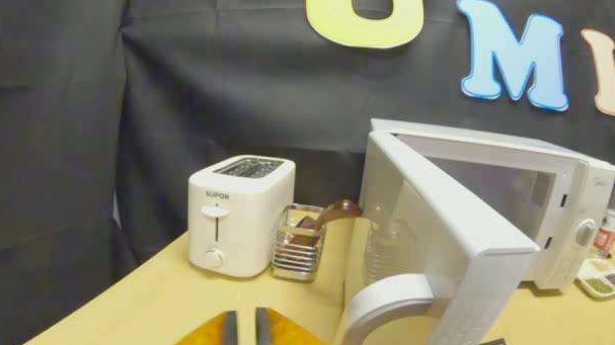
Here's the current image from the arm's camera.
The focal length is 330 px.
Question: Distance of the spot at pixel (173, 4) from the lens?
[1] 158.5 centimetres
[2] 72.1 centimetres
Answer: 2

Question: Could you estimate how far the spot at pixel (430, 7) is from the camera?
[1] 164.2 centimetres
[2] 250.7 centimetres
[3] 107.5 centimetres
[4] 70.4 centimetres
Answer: 4

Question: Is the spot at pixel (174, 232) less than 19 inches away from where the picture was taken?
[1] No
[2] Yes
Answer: 1

